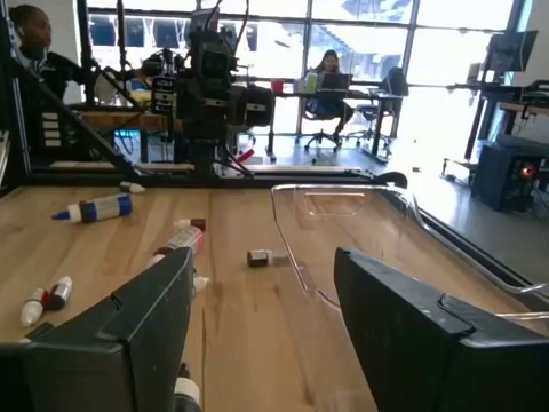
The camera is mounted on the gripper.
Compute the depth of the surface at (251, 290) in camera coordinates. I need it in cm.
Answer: 42.5 centimetres.
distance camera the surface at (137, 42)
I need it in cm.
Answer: 394.0 centimetres.
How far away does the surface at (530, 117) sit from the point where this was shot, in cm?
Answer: 372.8 centimetres.
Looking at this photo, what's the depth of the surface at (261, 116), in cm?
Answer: 58.8 centimetres.
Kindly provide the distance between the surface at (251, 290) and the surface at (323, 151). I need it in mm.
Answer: 4159 millimetres.
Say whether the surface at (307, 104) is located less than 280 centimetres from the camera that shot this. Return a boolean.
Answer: False
